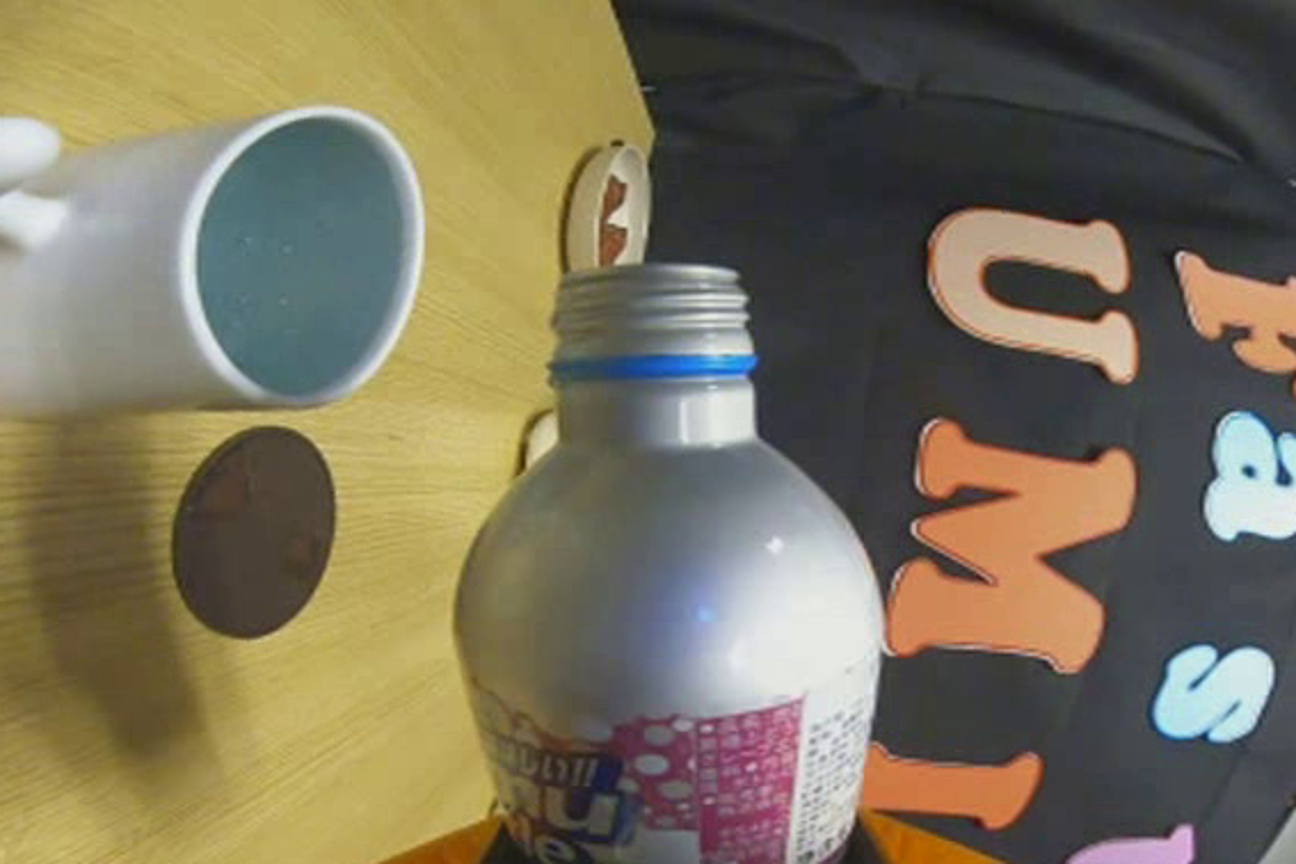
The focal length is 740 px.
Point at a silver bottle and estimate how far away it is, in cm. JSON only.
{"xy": [668, 622], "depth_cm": 9.1}
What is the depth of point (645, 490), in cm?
9.7
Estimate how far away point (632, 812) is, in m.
0.100
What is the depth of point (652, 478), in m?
0.098
